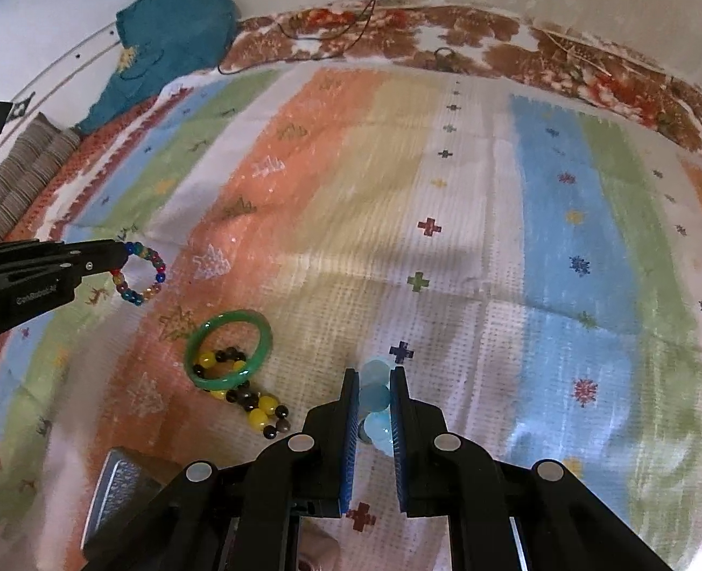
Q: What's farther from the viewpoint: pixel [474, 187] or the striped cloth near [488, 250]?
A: Pixel [474, 187]
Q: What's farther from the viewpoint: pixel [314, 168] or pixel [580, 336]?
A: Pixel [314, 168]
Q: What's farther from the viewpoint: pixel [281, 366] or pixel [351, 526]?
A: Pixel [281, 366]
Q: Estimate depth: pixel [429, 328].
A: 22.8 cm
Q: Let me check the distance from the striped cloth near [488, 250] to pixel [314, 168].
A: 20.0 cm
